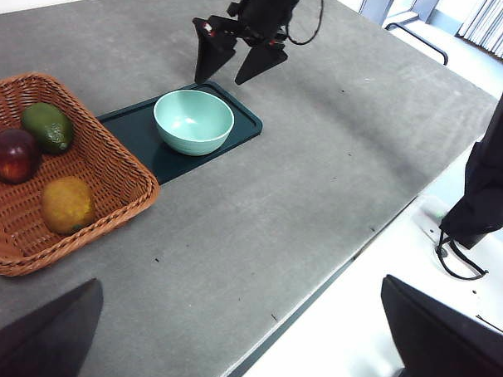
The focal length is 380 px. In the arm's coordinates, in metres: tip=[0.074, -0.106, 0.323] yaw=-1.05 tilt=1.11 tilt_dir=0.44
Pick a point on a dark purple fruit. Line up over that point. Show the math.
Dark purple fruit: pixel (13, 154)
Spot straight below the gripper: below the picture
Gap right in the picture ≈ -0.241 m
Gap up in the picture ≈ 0.281 m
Picture right, in the arm's axes = (cos(yaw), sin(yaw)) = (cos(-1.05), sin(-1.05)) = (0.498, -0.867)
Picture up, in the arm's axes = (-sin(yaw), cos(yaw)) = (0.867, 0.498)
Move = gap right × picture right + gap up × picture up = -0.241 × (0.498, -0.867) + 0.281 × (0.867, 0.498) = (0.124, 0.349) m
New position = tip + move = (0.074, -0.106) + (0.124, 0.349) = (0.198, 0.243) m
Length of the move = √(0.124² + 0.349²) = 0.370 m
Lined up already (within 0.02 m)? 0.370 ≥ 0.02, so no
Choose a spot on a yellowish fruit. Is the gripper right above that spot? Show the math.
Yellowish fruit: pixel (67, 206)
Spot straight below the gripper: below the picture
Gap right in the picture ≈ -0.164 m
Gap up in the picture ≈ 0.221 m
Picture right, in the arm's axes = (cos(yaw), sin(yaw)) = (cos(-1.05), sin(-1.05)) = (0.498, -0.867)
Picture up, in the arm's axes = (-sin(yaw), cos(yaw)) = (0.867, 0.498)
Move = gap right × picture right + gap up × picture up = -0.164 × (0.498, -0.867) + 0.221 × (0.867, 0.498) = (0.110, 0.252) m
New position = tip + move = (0.074, -0.106) + (0.110, 0.252) = (0.184, 0.146) m
Length of the move = √(0.110² + 0.252²) = 0.275 m
Lined up (within 0.02 m)? 0.275 ≥ 0.02, so no
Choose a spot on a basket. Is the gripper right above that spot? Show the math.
Basket: pixel (130, 176)
Spot straight below the gripper: below the picture
Gap right in the picture ≈ -0.107 m
Gap up in the picture ≈ 0.282 m
Picture right, in the arm's axes = (cos(yaw), sin(yaw)) = (cos(-1.05), sin(-1.05)) = (0.498, -0.867)
Picture up, in the arm's axes = (-sin(yaw), cos(yaw)) = (0.867, 0.498)
Move = gap right × picture right + gap up × picture up = -0.107 × (0.498, -0.867) + 0.282 × (0.867, 0.498) = (0.191, 0.233) m
New position = tip + move = (0.074, -0.106) + (0.191, 0.233) = (0.265, 0.127) m
Length of the move = √(0.191² + 0.233²) = 0.301 m
Lined up (within 0.02 m)? 0.301 ≥ 0.02, so no
